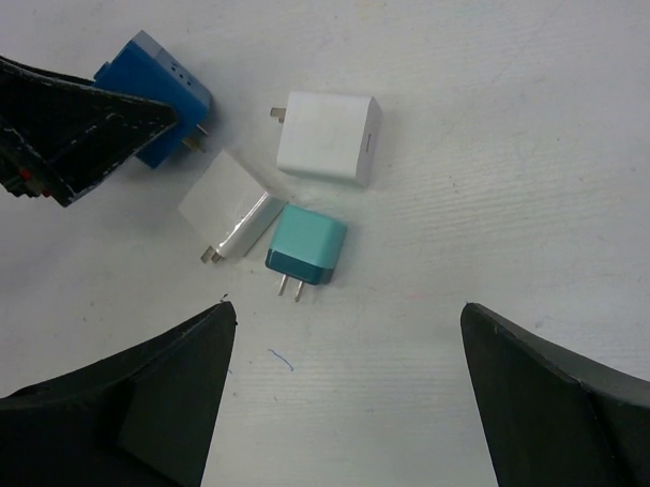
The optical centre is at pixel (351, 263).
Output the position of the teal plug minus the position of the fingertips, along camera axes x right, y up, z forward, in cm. (-2.8, 2.9, 11.9)
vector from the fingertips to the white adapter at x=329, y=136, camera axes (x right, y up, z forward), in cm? (-1.2, 9.6, 11.1)
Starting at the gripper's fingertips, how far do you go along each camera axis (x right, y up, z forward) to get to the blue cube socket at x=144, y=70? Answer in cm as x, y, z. (-12.4, 13.5, 10.4)
